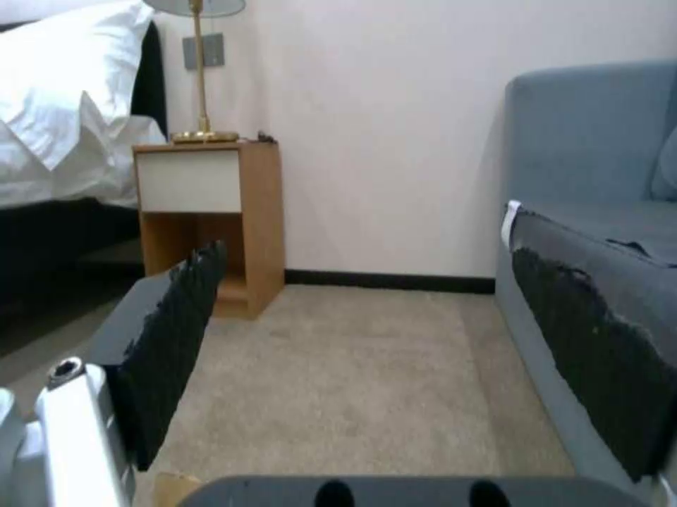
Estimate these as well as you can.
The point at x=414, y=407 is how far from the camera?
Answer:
29.7 in
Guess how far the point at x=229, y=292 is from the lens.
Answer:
45.7 in
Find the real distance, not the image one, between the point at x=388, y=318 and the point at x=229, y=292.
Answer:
21.3 in
